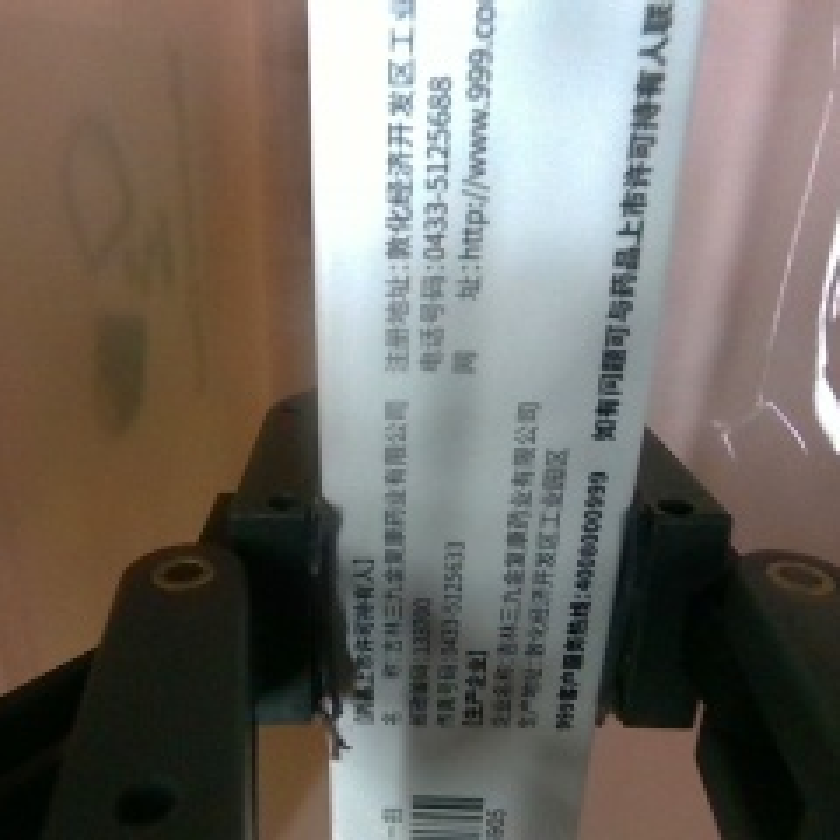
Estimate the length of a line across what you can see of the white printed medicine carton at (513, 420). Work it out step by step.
Actual span ≈ 2.9 cm
Opposite edges: (320, 420), (642, 420)
Span in pixels = 642 − 320 = 322 px
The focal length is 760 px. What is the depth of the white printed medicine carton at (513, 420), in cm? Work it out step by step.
Distance from the camera = focal length × actual span ÷ span in pixels = 760 × 2.9 ÷ 322 = 6.8 cm
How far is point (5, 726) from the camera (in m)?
0.064
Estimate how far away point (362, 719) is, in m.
0.083
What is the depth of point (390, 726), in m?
0.083
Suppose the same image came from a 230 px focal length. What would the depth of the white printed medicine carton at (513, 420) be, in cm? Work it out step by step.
Distance from the camera = focal length × actual span ÷ span in pixels = 230 × 2.9 ÷ 322 = 2.1 cm
